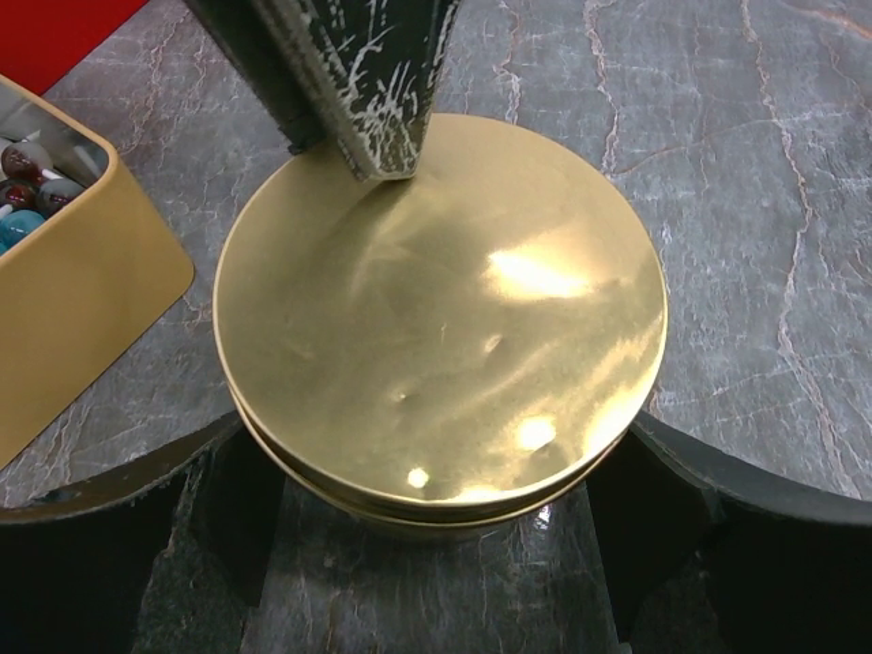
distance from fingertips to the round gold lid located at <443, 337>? Estimated at 0.062 m.
